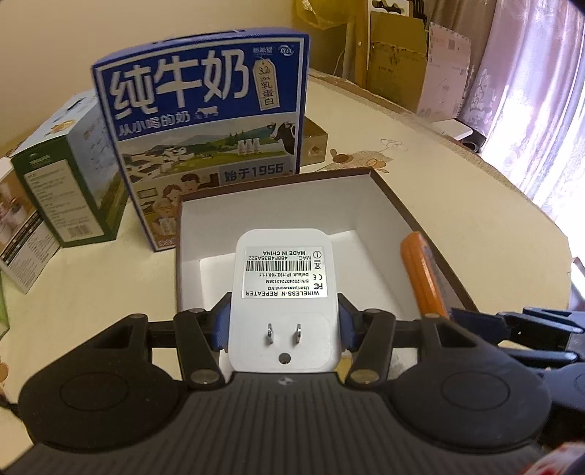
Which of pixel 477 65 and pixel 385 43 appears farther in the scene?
pixel 477 65

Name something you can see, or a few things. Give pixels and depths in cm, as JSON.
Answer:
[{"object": "white wireless repeater plug", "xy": [283, 278], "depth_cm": 13.9}, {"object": "cream tablecloth", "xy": [457, 175], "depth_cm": 56.7}, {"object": "blue milk carton", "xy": [205, 121], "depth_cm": 26.8}]

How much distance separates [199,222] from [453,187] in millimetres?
536

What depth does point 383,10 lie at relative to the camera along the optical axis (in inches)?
30.17

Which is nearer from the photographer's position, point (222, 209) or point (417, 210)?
point (222, 209)

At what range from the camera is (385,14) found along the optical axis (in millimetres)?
704

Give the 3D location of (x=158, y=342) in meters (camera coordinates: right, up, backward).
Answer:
(-0.046, -0.040, -0.085)

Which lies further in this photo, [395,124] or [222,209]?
[395,124]

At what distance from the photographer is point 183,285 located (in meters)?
0.227

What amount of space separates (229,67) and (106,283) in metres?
0.335

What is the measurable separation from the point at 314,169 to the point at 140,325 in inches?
19.51

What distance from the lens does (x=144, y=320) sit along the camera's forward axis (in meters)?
0.085

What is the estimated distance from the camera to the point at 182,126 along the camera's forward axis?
10.39 inches

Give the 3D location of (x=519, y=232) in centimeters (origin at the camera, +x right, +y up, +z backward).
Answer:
(52.0, -0.2, -43.9)

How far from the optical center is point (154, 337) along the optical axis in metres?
0.085

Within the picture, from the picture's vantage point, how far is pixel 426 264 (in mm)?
167

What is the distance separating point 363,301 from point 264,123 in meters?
0.250

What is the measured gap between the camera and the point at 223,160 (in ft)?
1.020
